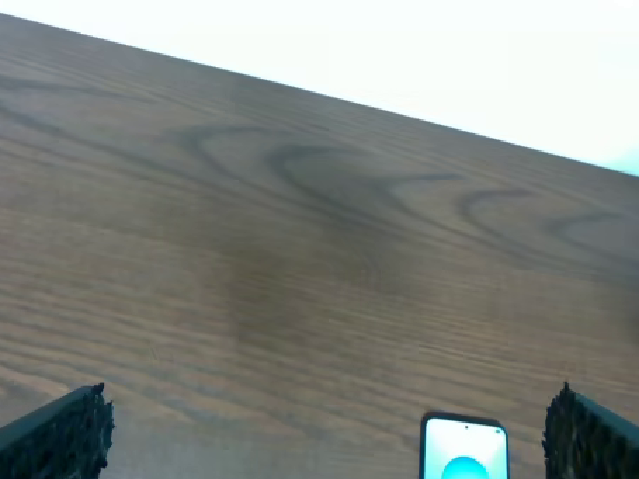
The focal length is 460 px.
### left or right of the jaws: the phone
Right.

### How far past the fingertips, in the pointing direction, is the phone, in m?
0.196 m.

